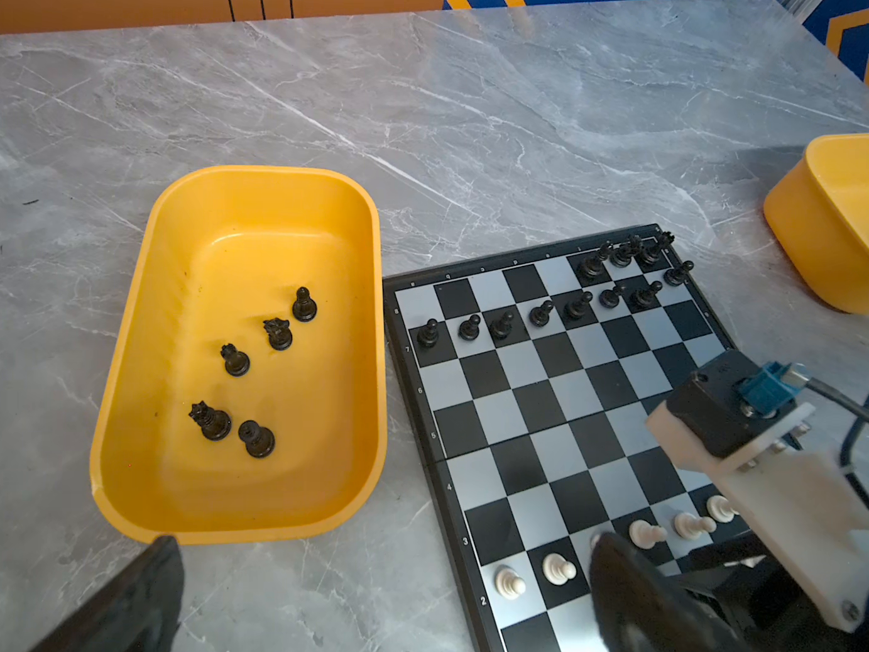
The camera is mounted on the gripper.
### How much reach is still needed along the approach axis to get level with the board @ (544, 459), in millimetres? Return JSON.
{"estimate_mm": 163}

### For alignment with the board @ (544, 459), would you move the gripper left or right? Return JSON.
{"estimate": "right"}

